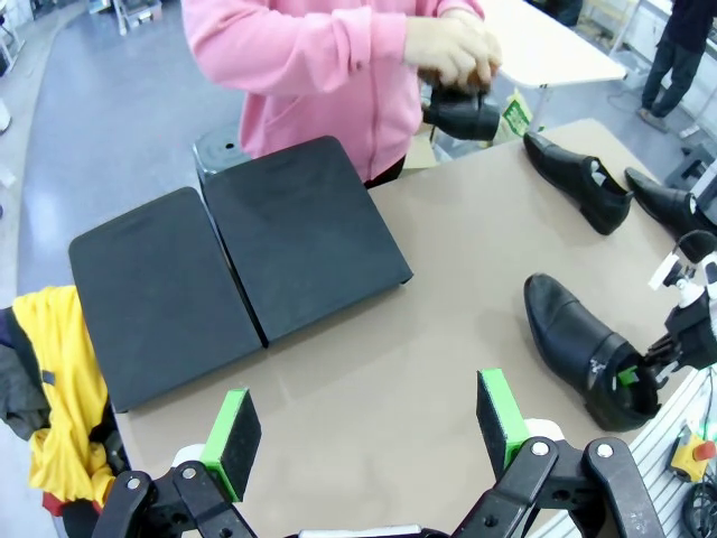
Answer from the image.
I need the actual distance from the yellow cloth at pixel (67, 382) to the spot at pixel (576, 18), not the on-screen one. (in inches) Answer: about 190.1 in
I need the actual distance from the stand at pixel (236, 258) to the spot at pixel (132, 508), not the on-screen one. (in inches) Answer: about 18.1 in
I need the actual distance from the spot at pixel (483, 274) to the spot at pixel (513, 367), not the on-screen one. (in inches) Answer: about 6.2 in
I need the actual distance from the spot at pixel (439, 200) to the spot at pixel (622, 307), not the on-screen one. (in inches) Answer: about 15.1 in
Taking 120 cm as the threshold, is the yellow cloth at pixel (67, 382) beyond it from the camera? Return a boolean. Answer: false
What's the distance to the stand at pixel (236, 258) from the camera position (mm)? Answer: about 514 mm
